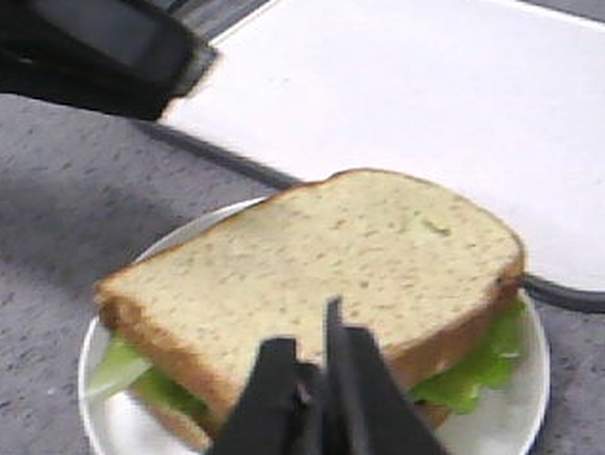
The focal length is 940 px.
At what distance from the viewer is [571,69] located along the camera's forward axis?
0.556 meters

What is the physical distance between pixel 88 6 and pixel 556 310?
0.238 metres

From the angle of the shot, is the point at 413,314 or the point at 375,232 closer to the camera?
the point at 413,314

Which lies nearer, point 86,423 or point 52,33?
point 52,33

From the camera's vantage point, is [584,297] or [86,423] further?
[584,297]

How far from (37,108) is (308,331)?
29.4 centimetres

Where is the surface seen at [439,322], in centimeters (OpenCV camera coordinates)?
(4.7, 3.2, 32.4)

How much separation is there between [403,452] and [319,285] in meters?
0.256

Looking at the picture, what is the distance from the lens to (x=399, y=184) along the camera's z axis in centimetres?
40.1

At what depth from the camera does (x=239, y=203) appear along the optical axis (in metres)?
0.459

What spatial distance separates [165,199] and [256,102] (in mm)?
91

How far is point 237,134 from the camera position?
51.3 centimetres

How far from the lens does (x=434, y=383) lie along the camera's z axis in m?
0.338

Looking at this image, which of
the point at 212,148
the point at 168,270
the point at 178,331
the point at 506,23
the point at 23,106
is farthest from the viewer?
the point at 506,23

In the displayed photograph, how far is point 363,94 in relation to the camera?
1.776 feet

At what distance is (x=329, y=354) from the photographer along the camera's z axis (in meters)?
0.108

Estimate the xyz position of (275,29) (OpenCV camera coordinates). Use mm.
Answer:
(-17, -128, 600)

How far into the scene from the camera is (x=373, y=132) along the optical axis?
51.2 cm

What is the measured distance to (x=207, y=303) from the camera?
1.112ft

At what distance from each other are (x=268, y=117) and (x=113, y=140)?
0.286ft

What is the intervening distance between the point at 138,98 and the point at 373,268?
10.9 cm

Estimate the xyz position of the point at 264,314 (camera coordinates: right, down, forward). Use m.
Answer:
(-0.013, 0.030, 0.331)

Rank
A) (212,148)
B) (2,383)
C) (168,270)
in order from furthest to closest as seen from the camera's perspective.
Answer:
1. (212,148)
2. (2,383)
3. (168,270)
